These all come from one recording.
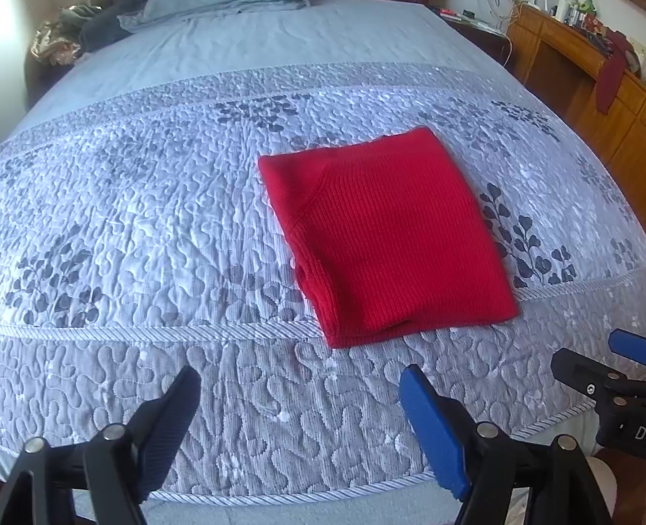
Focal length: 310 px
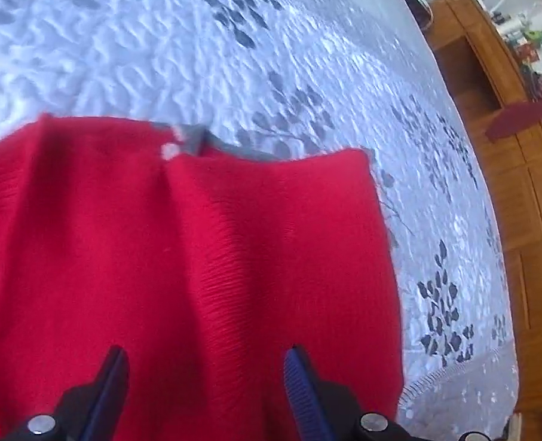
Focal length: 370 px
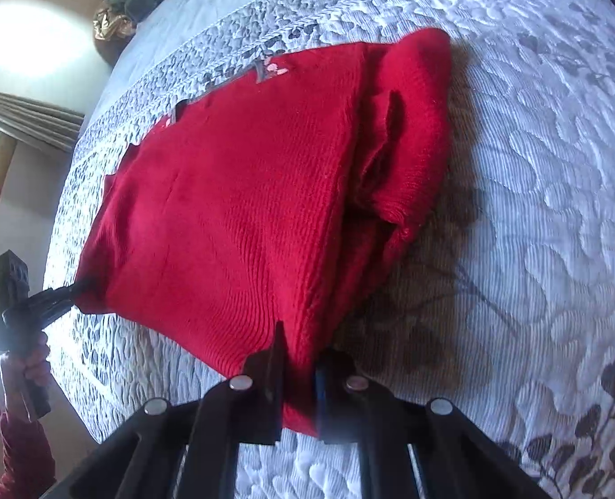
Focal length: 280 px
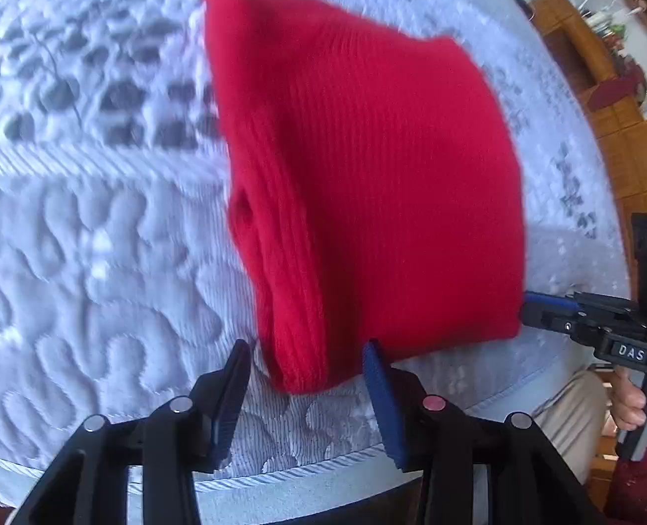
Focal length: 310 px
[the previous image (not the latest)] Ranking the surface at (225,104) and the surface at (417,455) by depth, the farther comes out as the surface at (225,104).
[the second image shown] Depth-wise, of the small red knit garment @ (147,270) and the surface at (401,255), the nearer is the small red knit garment @ (147,270).
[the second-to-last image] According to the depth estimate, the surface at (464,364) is 11 cm from the camera.
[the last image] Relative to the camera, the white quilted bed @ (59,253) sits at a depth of 9 cm.
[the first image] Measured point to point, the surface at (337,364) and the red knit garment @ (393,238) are 13 cm apart.
